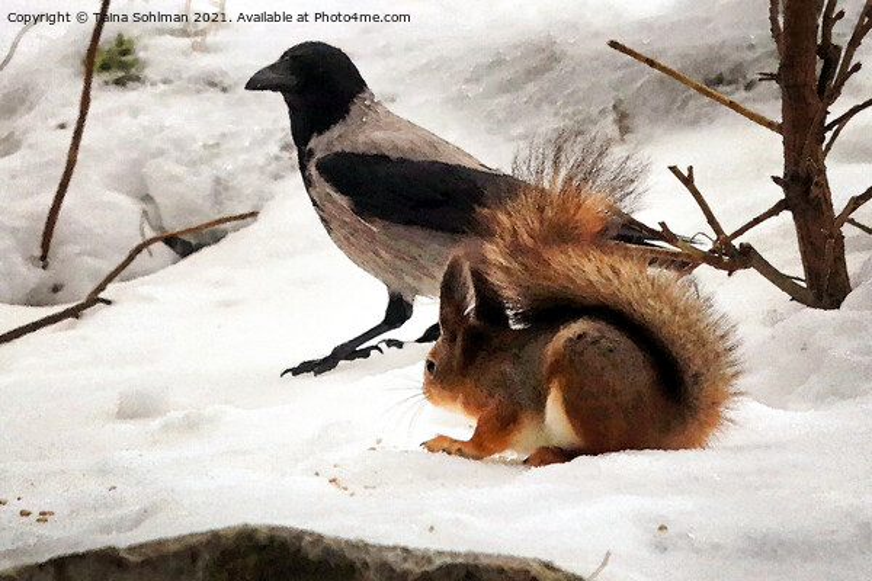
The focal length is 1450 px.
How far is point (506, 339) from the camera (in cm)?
106.1
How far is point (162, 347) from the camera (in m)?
1.300
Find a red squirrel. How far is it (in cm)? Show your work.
Pixel: (573, 339)
Opposite edges: (442, 286), (727, 400)
Size in the image = sqrt((727 - 442)^2 + (400 - 286)^2) = 307 px
Real size: about 21.9 cm
Distance = focal length * real size / size in the image = 1450 * 21.9 / 307 = 103.4 cm
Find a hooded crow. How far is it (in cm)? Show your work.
Pixel: (377, 185)
Opposite edges: (307, 42), (438, 333)
Size in the image = sqrt((438 - 307)^2 + (333 - 42)^2) = 319 px
Real size: about 30.1 cm
Distance = focal length * real size / size in the image = 1450 * 30.1 / 319 = 136.8 cm
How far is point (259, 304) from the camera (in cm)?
134.3
